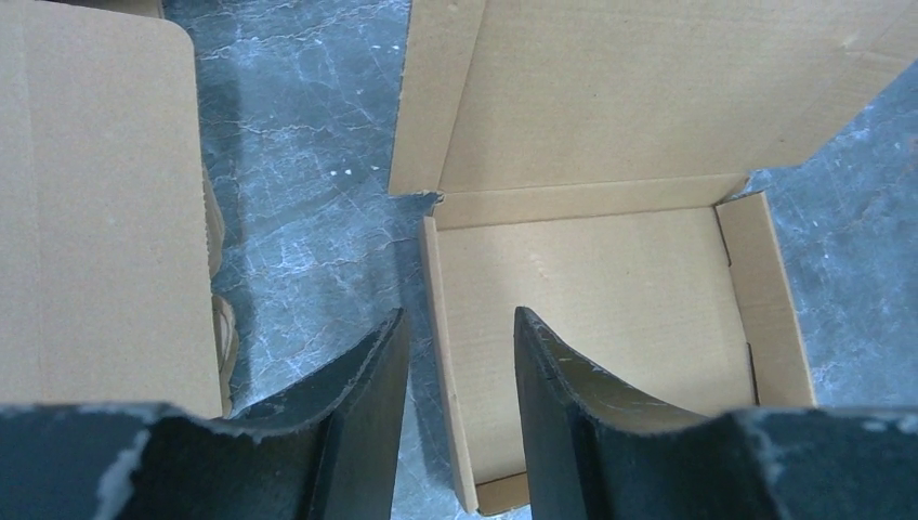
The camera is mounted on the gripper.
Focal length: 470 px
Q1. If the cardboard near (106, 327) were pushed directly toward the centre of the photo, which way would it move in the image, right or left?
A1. right

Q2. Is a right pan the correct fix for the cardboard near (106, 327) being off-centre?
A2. no

